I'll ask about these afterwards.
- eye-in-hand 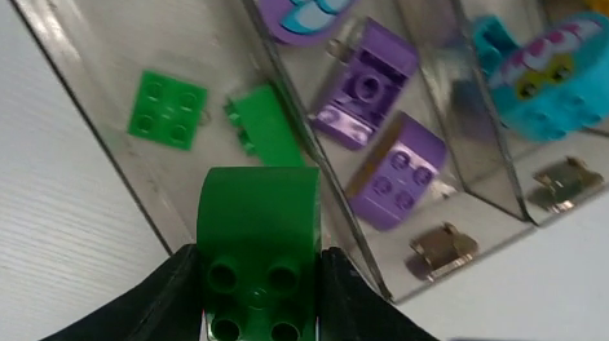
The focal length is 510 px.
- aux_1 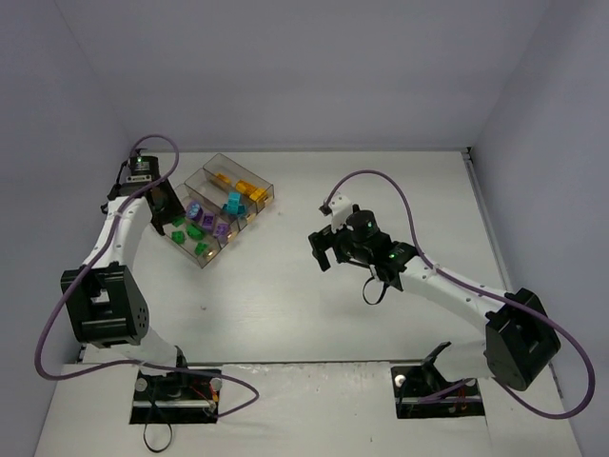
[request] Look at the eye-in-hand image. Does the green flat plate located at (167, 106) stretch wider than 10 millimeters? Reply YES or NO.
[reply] YES.
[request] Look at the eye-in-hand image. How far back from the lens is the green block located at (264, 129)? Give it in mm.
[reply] 232 millimeters.
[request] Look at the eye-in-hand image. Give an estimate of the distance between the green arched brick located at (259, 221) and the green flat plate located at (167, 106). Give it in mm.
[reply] 111 millimeters.
